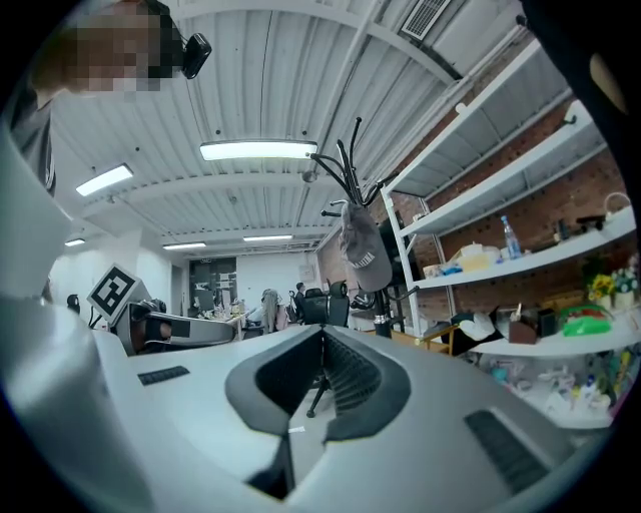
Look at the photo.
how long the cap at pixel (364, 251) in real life 27.5 cm
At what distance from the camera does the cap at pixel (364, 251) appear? 40.1 cm
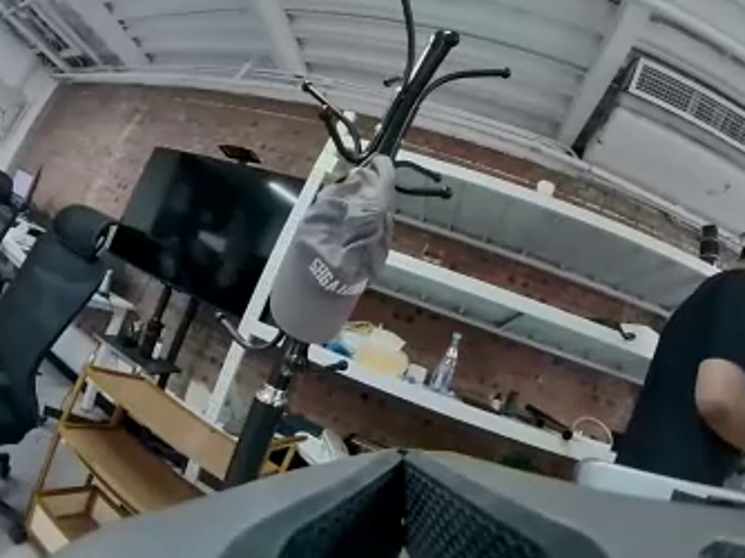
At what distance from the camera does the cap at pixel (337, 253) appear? 39.4 cm
